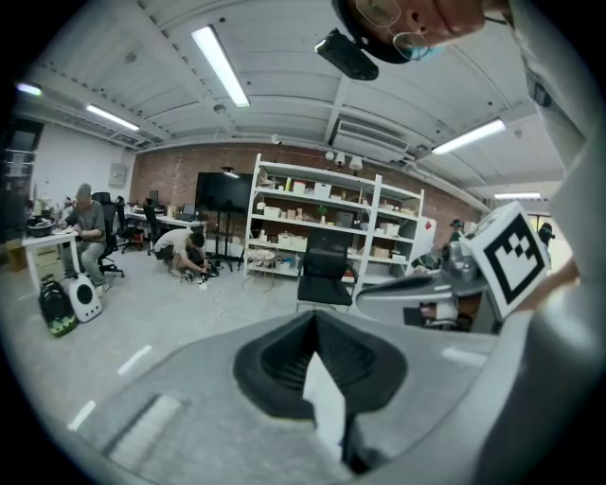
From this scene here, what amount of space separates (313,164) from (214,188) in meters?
2.116

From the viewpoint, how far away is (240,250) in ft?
9.975

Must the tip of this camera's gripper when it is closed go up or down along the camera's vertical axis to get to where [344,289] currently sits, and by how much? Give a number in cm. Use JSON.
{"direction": "down", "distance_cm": 47.8}

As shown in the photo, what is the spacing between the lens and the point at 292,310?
1789mm

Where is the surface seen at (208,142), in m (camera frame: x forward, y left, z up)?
(2.561, 2.332, 2.359)

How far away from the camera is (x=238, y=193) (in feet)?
8.033

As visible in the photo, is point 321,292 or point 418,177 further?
point 418,177

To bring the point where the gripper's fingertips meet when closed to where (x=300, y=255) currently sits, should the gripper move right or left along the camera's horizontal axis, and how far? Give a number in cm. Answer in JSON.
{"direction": "left", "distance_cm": 13.6}

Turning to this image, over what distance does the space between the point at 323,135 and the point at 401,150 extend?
1.705 metres

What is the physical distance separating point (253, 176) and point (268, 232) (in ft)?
3.810

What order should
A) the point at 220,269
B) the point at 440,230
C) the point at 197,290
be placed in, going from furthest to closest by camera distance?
the point at 440,230 → the point at 220,269 → the point at 197,290

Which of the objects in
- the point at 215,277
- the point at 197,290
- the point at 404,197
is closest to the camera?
the point at 197,290

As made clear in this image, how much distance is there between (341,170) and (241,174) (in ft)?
6.674

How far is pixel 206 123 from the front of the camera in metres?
2.271

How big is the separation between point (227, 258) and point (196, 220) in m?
1.125

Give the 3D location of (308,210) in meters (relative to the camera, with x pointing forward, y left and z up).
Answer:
(2.992, -0.012, 0.674)

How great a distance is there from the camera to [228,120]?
7.360ft

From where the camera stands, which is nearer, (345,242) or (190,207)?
(345,242)

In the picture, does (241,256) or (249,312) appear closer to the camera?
(249,312)

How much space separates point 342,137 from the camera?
2294mm

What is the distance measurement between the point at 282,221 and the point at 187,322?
6.417 feet

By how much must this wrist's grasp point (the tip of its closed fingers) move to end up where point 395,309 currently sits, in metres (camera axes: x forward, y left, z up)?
(0.026, -0.089, -0.021)

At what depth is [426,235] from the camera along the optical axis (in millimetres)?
2691

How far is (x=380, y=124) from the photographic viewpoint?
2031mm

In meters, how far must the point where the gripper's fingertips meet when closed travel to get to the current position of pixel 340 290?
1.529

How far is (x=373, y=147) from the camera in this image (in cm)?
237.5

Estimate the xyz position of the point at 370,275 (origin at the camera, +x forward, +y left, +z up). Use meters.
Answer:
(3.074, -1.444, -0.755)
